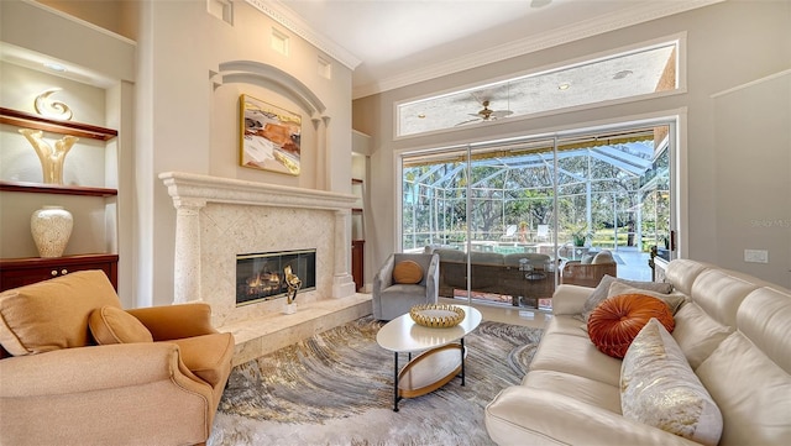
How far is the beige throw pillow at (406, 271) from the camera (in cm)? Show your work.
Opposite edges: (392, 272), (423, 272)
Actual span ≈ 38.2 cm
Span in pixels = 423 - 392 = 31 px
Focal length ≈ 340 px
Depth = focal length * actual span / span in pixels = 340 * 38.2 / 31 = 419.0 cm
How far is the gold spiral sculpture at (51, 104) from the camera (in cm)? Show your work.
Opposite edges: (34, 109), (71, 109)
Actual span ≈ 30.0 cm
Span in pixels = 71 - 34 = 37 px
Depth = focal length * actual span / span in pixels = 340 * 30.0 / 37 = 275.7 cm
